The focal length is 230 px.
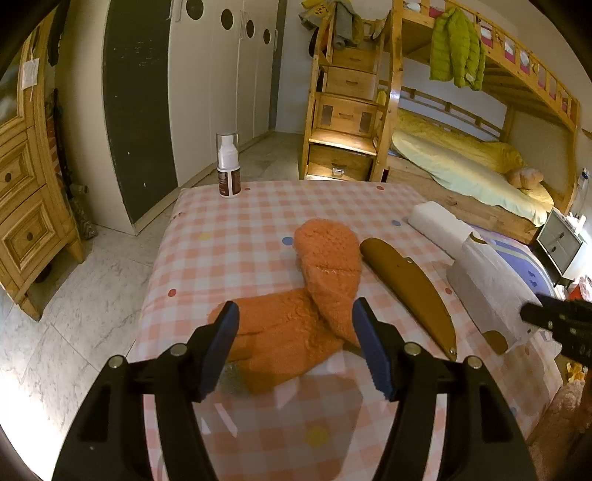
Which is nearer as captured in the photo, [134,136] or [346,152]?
[134,136]

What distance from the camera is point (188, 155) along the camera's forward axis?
110.1 cm

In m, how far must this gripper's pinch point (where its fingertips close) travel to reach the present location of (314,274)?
0.040

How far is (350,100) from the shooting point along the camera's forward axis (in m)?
1.272

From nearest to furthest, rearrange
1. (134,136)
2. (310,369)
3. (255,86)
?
(310,369) < (134,136) < (255,86)

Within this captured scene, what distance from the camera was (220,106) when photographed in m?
1.233

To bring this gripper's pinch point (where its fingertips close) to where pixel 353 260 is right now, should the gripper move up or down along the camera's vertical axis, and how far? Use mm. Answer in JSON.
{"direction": "up", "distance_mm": 26}

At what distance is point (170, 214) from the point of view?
1.020 metres

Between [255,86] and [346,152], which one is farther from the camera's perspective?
[255,86]

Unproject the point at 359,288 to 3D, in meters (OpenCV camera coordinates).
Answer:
(0.060, 0.036, 0.205)

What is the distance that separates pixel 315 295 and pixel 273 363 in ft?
0.182

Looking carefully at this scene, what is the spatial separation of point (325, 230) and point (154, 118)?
1035 mm

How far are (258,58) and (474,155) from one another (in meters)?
2.252

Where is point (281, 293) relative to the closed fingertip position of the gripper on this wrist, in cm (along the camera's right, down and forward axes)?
(-1.1, 0.1, 5.3)

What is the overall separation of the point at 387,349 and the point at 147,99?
1.114m

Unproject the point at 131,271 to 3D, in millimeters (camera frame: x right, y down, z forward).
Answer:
(-636, 82, 717)

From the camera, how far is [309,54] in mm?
1667

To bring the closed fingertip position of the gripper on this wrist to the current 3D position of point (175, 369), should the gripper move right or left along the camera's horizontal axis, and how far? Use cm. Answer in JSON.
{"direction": "left", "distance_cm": 4.0}

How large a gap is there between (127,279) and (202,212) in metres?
0.669

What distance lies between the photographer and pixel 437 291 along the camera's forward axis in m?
0.207

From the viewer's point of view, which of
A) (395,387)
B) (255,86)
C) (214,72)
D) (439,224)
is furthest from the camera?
(255,86)

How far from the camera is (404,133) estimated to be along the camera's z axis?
1266 millimetres

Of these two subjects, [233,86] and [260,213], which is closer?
[260,213]

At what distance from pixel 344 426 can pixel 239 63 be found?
189.2 cm

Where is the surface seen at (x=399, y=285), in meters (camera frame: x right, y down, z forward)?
(0.095, 0.032, 0.192)

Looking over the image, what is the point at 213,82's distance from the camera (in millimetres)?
1048

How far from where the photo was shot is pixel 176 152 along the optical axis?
1000 millimetres
